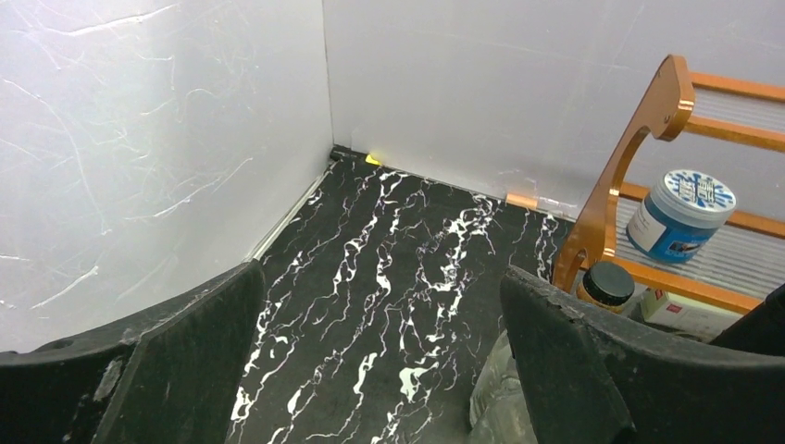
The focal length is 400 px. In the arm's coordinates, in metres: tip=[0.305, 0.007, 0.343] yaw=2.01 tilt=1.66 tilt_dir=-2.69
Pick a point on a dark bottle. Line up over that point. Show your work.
Dark bottle: pixel (753, 335)
Spot straight below the gripper: below the image
Offset right in the image ~ 0.210 m
Offset up in the image ~ 0.019 m
Image right, in the arm's axes = (cos(yaw), sin(yaw)) = (cos(2.01), sin(2.01)) = (-0.425, 0.905)
Image up, in the arm's axes = (-sin(yaw), cos(yaw)) = (-0.905, -0.425)
Move = offset right * image right + offset up * image up = 0.210 * (-0.425, 0.905) + 0.019 * (-0.905, -0.425) = (-0.106, 0.182) m
Goal = tip + move = (0.305, 0.007) + (-0.106, 0.182) = (0.199, 0.189) m
Distance to move = sqrt((-0.106)**2 + 0.182**2) = 0.211 m
Lined up already (within 0.02 m)? 0.211 >= 0.02, so no
